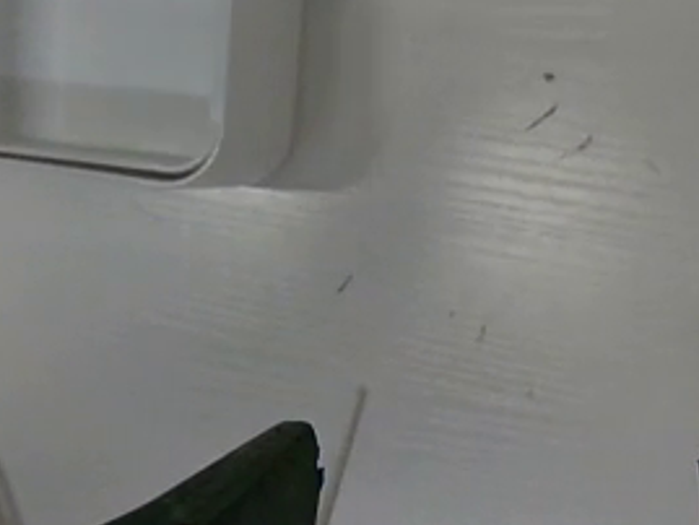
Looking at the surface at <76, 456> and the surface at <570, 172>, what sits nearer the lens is the surface at <570, 172>.
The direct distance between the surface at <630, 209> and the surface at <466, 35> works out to 0.070 m.
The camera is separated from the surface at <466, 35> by 0.302 m.
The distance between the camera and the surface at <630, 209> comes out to 0.285 m.
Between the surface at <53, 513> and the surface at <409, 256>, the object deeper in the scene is the surface at <53, 513>.
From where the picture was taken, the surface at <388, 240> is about 0.317 m away.
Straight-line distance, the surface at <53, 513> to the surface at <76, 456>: 0.024 m.
